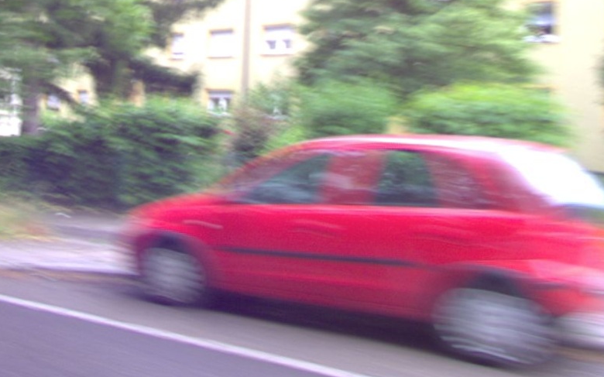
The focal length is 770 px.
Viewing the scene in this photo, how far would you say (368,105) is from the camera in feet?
44.1

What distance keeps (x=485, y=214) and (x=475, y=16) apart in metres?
9.56

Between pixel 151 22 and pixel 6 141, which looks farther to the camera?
pixel 6 141

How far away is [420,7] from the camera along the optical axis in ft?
57.4

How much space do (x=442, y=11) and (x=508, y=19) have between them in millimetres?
1819

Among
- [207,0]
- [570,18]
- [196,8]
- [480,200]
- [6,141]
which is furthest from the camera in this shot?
[570,18]

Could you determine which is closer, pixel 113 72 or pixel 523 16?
pixel 523 16

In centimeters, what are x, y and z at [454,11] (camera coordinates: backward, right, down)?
(-1391, 252, -293)

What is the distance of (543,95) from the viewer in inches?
477

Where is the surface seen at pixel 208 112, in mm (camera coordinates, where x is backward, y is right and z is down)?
(-15301, -1825, -1445)

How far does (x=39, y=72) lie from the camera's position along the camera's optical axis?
11001 mm

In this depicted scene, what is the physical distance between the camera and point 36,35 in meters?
9.02

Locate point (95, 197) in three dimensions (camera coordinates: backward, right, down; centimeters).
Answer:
(-1738, -469, 24)

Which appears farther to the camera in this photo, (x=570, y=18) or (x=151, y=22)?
(x=570, y=18)

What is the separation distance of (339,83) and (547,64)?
3312mm

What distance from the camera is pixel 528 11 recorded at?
16873 mm

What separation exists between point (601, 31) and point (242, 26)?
14.5 m

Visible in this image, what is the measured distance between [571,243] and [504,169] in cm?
56

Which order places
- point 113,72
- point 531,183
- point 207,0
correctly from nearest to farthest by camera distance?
point 531,183
point 207,0
point 113,72

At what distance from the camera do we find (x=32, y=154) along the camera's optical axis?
15786 mm

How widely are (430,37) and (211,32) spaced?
23006 millimetres

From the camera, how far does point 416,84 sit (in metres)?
15.1

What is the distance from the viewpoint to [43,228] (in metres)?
10.2
